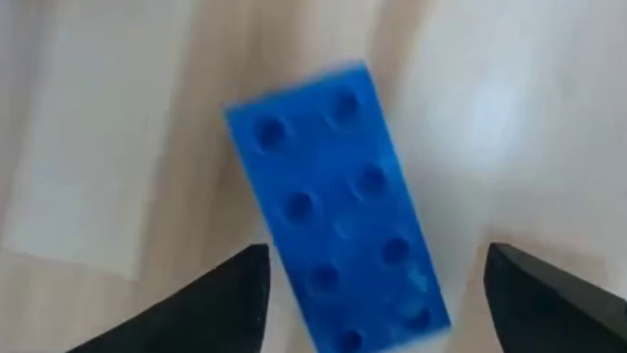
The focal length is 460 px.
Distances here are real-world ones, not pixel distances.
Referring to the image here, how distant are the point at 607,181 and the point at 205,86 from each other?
0.109 m

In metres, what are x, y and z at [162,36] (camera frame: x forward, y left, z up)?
(0.113, 0.036, 0.034)

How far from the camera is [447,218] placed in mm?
121

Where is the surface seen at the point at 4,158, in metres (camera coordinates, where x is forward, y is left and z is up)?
(0.117, 0.076, 0.004)

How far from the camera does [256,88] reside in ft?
0.378

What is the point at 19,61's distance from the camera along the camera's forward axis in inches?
4.47

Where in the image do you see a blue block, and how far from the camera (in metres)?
(337,212), 0.096 metres

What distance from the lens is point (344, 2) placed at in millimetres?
113

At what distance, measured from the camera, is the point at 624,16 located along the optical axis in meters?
0.114

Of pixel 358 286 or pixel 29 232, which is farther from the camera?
pixel 29 232

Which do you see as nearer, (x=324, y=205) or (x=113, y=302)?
(x=324, y=205)

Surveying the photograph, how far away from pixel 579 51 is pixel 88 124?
12.5 cm

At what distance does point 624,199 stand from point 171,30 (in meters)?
0.127

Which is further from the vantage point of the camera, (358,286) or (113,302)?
(113,302)

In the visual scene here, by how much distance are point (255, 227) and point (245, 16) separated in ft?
0.172

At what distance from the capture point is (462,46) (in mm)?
115

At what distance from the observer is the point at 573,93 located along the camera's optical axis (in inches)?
4.60

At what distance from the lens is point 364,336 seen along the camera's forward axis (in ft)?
0.327
